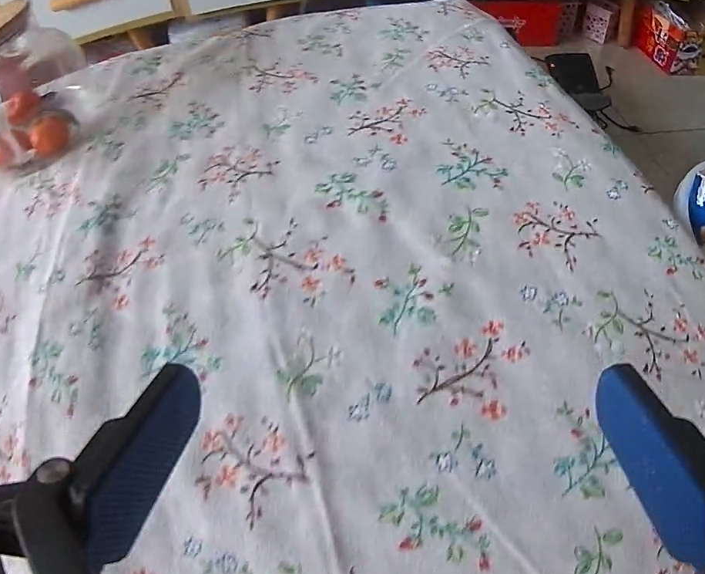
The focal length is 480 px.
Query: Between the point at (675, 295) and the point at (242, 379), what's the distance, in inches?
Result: roughly 9.7 inches
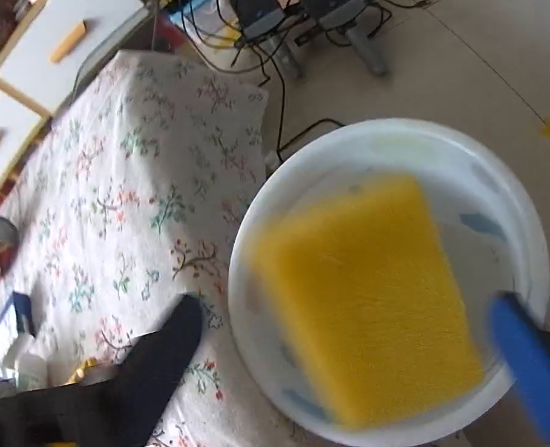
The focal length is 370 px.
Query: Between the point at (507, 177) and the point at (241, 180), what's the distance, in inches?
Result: roughly 11.7 inches
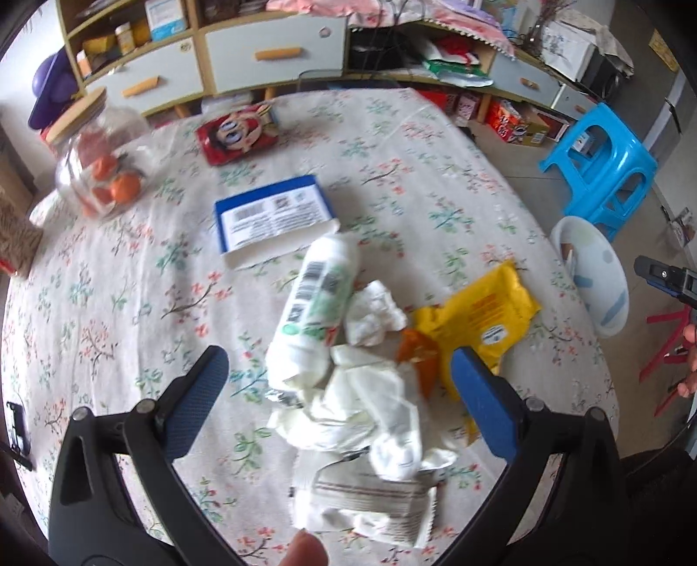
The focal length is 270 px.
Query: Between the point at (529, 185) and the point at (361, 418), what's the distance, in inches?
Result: roughly 40.4 inches
